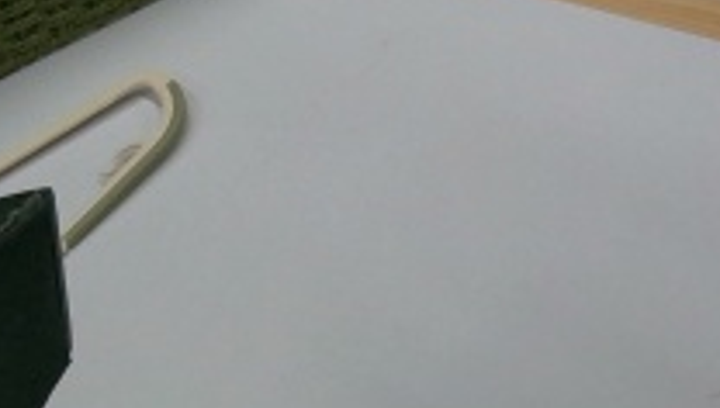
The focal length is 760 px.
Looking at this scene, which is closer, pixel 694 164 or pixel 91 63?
pixel 694 164

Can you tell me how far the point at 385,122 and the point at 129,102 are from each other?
14.6 cm

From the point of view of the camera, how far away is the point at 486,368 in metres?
0.263

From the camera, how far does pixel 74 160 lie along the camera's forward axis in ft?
1.227

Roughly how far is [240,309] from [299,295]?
0.076 ft

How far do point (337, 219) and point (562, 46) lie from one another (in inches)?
7.07

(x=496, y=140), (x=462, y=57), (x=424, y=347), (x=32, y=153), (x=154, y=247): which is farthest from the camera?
(x=462, y=57)

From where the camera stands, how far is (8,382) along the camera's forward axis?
7.8cm

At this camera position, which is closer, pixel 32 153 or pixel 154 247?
pixel 154 247

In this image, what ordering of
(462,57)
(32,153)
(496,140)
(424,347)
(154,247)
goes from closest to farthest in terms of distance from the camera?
1. (424,347)
2. (154,247)
3. (496,140)
4. (32,153)
5. (462,57)

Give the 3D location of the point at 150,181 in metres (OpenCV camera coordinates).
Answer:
(-0.100, -0.011, 0.357)

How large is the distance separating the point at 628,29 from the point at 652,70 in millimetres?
46

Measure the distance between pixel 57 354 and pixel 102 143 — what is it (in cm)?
31.6

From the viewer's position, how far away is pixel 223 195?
0.344 meters

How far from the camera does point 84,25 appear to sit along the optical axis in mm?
473

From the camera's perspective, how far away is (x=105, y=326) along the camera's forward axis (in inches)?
11.42

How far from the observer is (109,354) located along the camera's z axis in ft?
0.920

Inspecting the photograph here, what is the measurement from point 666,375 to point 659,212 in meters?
0.082

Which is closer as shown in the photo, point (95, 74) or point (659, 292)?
point (659, 292)

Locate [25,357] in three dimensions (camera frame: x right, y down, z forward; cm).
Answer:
(-3.6, 1.7, 8.1)

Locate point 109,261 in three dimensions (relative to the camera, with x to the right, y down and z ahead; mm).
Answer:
(-106, 24, 317)

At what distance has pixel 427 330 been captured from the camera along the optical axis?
27.7cm

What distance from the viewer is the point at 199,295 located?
299mm
